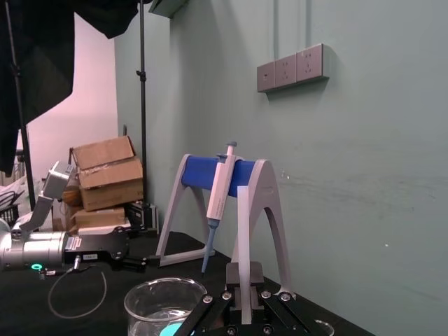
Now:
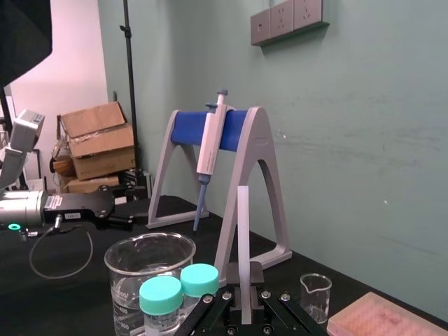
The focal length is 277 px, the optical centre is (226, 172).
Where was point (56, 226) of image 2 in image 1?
[75, 267]
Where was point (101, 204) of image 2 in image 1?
[117, 246]
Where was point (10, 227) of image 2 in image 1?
[32, 267]
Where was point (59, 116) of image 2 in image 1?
[71, 149]
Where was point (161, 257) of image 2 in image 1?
[174, 301]
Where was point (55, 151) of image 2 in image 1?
hidden
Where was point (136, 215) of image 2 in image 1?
[149, 257]
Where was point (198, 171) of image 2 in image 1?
[208, 216]
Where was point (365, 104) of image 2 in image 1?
[364, 151]
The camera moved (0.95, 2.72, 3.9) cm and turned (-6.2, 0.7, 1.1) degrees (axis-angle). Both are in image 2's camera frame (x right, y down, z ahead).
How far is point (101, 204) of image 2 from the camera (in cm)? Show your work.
Same point in image 1: (117, 246)
Lens distortion: small
Without the rotation = (117, 246) rotated by (6.2, -0.7, -1.1) degrees = (117, 217)
Shift in x = 117 - 101 = 16 px
Pixels from centre = 117 - 226 = -109 px
Depth = (focal length * move right - pixels from centre * move ahead) / shift = (277 * 0.95 - (-109) * 3.9) / 16 = (263.15 - (-425.1)) / 16 = 688.25 / 16 = 43.0 cm
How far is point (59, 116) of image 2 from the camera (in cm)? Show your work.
Same point in image 1: (71, 149)
Lens distortion: small
Without the rotation = (71, 149) rotated by (6.2, -0.7, -1.1) degrees = (64, 121)
Shift in x = 64 - 59 = 5 px, too small to triangulate
Depth by eye ≈ 165.9 cm
